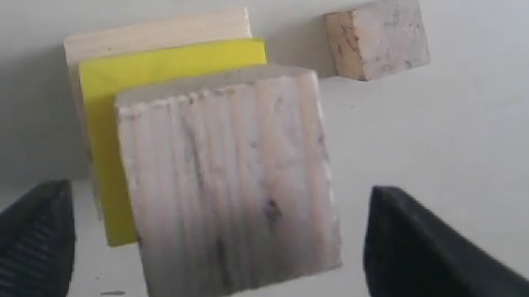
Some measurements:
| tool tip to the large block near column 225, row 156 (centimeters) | 1.5 |
